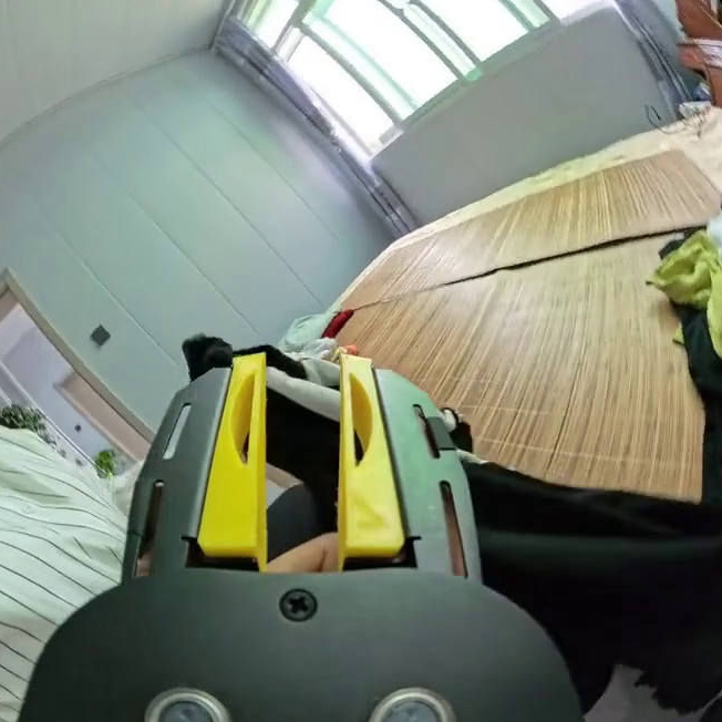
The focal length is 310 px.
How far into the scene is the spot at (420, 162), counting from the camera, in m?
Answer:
2.348 m
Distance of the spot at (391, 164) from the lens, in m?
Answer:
2.509 m
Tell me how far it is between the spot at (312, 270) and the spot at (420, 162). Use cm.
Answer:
133.9 cm
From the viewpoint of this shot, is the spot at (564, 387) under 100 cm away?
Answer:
yes
